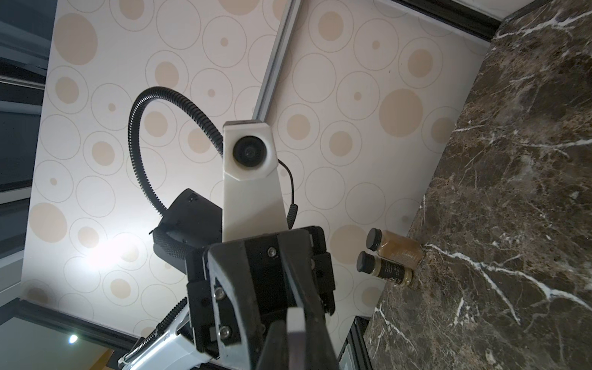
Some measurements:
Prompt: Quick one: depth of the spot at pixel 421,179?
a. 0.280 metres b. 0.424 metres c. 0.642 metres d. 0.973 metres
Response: c

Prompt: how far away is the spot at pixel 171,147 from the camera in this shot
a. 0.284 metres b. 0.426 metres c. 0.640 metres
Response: c

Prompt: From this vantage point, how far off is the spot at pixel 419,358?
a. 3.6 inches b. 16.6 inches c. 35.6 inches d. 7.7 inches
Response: b

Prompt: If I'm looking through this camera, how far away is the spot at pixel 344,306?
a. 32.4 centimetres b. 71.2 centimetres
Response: b

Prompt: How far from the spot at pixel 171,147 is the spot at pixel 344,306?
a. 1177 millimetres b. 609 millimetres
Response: b

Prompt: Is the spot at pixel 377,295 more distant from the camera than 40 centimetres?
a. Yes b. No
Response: a

